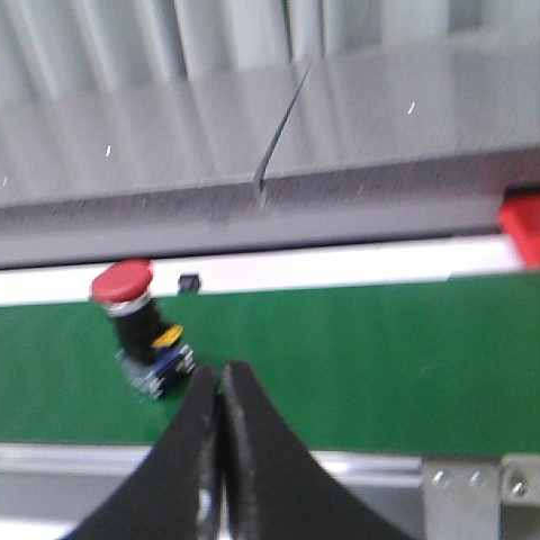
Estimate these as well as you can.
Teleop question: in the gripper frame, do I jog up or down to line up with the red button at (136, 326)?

Down

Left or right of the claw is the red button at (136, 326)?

left

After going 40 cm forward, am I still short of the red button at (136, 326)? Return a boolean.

False

